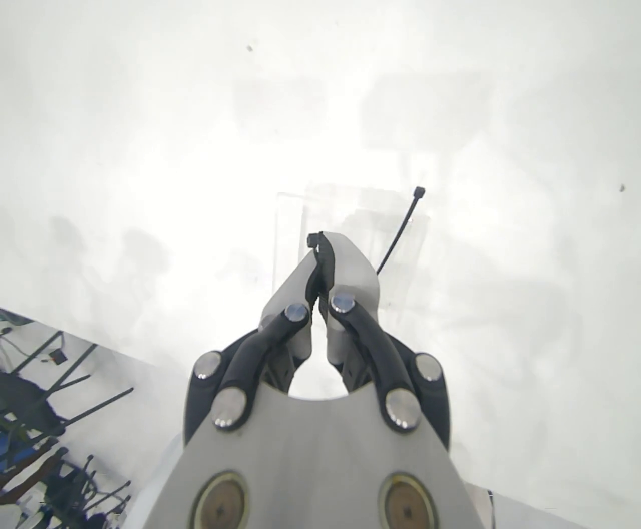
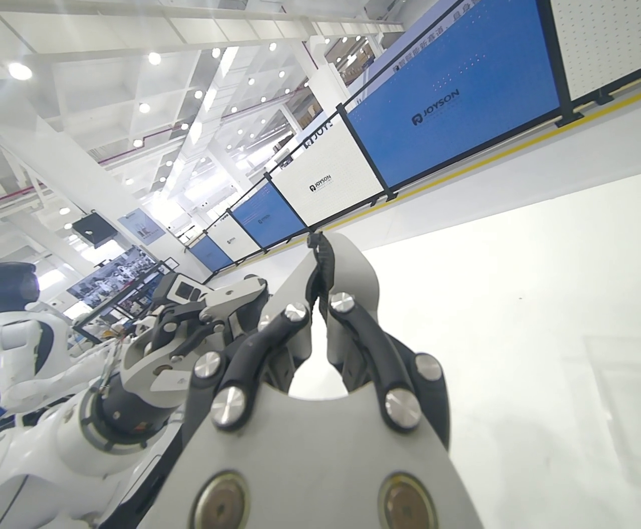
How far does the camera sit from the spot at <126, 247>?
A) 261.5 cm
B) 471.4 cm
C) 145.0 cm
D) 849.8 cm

B

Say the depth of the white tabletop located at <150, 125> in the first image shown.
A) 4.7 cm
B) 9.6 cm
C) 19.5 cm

C

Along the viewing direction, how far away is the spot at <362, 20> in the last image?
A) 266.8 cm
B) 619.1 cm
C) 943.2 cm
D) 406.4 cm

B

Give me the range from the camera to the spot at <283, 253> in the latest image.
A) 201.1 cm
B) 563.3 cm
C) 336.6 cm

C

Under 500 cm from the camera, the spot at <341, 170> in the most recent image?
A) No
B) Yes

B

